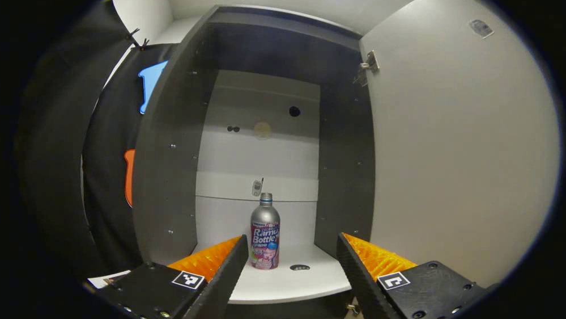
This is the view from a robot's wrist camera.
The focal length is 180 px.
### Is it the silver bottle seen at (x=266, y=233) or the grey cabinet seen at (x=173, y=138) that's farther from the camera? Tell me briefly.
The silver bottle is further.

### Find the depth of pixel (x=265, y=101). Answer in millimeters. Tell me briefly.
520 mm from the camera.

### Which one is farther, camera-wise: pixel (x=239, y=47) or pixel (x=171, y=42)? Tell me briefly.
Looks like pixel (x=171, y=42).

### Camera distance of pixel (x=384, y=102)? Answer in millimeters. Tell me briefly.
About 246 mm from the camera.

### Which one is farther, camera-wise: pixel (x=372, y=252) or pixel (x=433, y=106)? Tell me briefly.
The farther one is pixel (x=433, y=106).

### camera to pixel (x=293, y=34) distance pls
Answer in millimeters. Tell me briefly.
The depth is 299 mm.

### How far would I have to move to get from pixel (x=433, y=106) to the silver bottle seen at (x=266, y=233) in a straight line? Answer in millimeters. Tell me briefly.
I'd say 363 mm.

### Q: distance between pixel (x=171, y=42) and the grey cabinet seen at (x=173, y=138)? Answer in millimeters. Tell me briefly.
My estimate is 883 mm.

